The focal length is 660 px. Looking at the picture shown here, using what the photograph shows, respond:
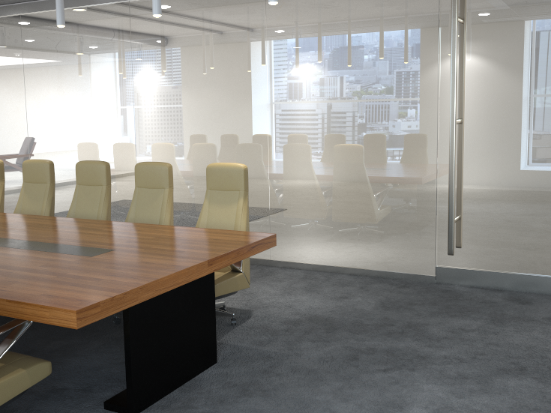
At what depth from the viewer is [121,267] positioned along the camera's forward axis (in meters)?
4.30

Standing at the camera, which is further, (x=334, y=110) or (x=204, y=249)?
(x=334, y=110)

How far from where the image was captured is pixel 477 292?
6.87 metres

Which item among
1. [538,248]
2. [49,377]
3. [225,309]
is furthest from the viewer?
[538,248]

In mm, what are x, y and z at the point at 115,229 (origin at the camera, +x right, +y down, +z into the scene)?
(-1381, 201, 5707)

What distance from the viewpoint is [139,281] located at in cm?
395

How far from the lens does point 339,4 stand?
730 centimetres

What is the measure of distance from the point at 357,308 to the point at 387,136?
1.99 m

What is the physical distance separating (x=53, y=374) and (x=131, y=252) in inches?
42.7

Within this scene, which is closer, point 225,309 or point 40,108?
point 225,309

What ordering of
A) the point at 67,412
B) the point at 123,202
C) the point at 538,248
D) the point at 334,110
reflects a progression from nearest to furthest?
the point at 67,412 → the point at 538,248 → the point at 334,110 → the point at 123,202

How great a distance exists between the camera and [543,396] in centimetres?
443

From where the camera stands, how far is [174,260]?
14.7 feet

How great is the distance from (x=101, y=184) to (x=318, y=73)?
8.91 ft

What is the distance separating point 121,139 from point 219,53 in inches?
75.0

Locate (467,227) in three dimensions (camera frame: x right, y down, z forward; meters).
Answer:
(2.01, 0.22, 7.06)

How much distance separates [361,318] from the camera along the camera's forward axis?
609 cm

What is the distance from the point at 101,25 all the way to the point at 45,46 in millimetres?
1075

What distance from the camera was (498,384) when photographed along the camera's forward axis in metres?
4.61

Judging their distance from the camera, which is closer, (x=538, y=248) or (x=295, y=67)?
(x=538, y=248)

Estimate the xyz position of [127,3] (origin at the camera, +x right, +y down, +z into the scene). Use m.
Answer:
(-1.93, -2.65, 8.57)

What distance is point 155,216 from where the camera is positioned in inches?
256

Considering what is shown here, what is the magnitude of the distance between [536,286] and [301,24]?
3767 mm
